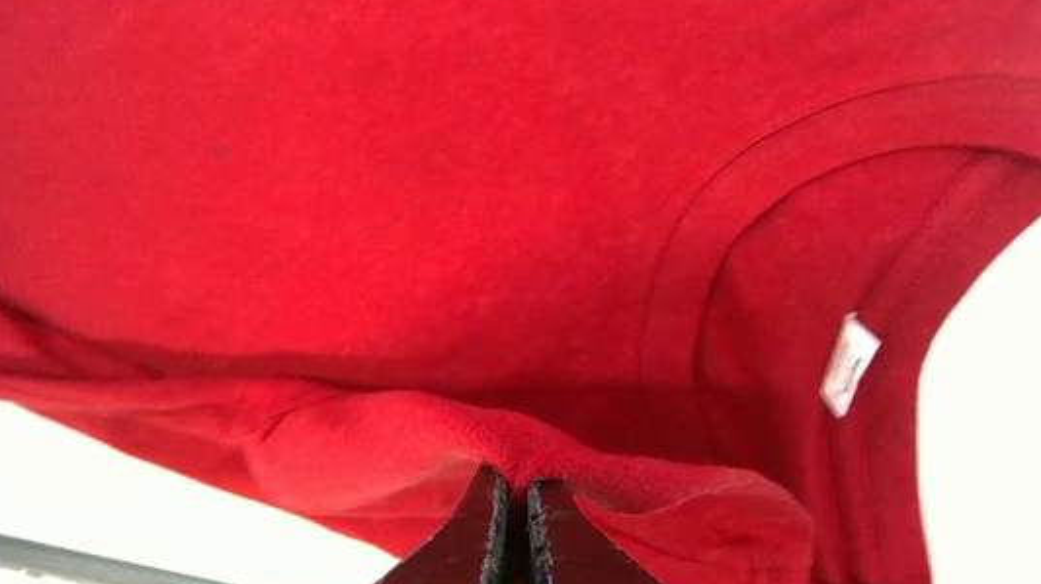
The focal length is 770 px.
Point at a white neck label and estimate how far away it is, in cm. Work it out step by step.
Location: (858, 342)
Endpoints: (826, 405), (864, 326)
Size in pixels = sqrt((864 - 826)**2 + (405 - 326)**2) = 88 px
Physical size ~ 2.8 cm
Depth = focal length * physical size / size in pixels = 770 * 2.8 / 88 = 24.5 cm
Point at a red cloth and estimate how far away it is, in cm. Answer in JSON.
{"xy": [333, 196], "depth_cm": 29.1}
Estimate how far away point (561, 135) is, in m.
0.26
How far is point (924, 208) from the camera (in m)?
0.23
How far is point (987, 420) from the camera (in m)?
0.23
